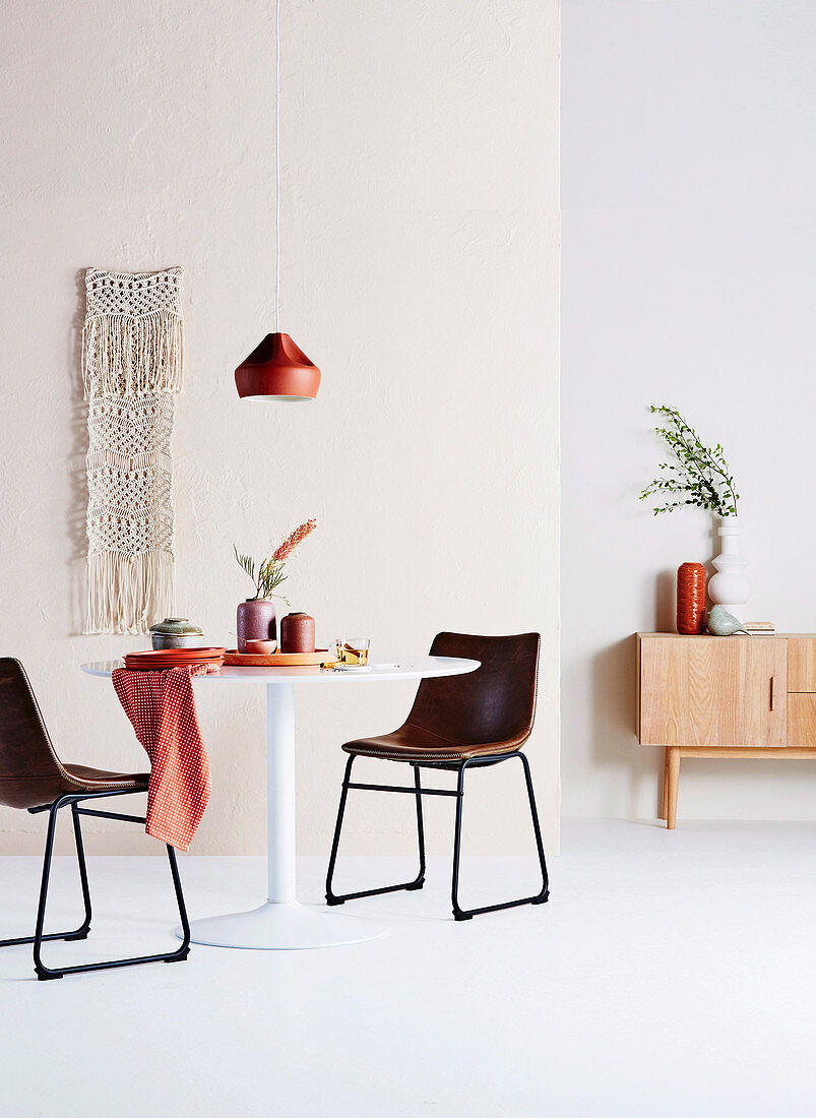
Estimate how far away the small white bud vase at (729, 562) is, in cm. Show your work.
Edges: (734, 516), (734, 616)
True size ≈ 37.3 cm
Size in the image = 616 - 516 = 100 px
Focal length ≈ 1230 px
Depth = focal length * true size / size in the image = 1230 * 37.3 / 100 = 458.8 cm
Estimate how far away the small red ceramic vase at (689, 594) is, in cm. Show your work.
Edges: (691, 562), (691, 634)
True size ≈ 26.5 cm
Size in the image = 634 - 562 = 72 px
Depth = focal length * true size / size in the image = 1230 * 26.5 / 72 = 452.7 cm
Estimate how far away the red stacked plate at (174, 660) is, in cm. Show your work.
Edges: (123, 661), (224, 655)
True size ≈ 23.1 cm
Size in the image = sqrt((224 - 123)^2 + (661 - 655)^2) = 101 px
Depth = focal length * true size / size in the image = 1230 * 23.1 / 101 = 281.3 cm
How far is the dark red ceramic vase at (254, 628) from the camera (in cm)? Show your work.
Edges: (245, 600), (245, 652)
True size ≈ 12.4 cm
Size in the image = 652 - 600 = 52 px
Depth = focal length * true size / size in the image = 1230 * 12.4 / 52 = 293.3 cm
